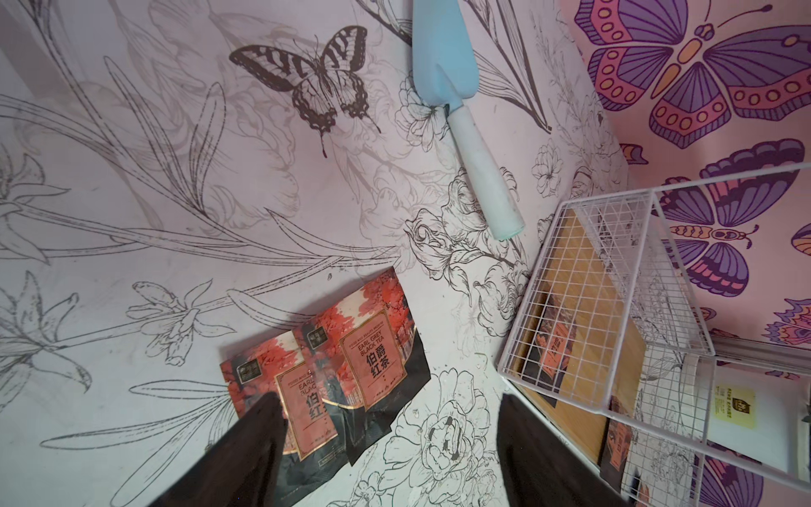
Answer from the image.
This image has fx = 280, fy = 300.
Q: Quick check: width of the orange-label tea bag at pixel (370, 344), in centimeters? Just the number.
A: 3.4
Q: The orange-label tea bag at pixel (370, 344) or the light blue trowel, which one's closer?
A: orange-label tea bag
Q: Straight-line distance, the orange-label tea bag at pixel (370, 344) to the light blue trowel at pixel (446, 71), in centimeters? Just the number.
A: 20.2
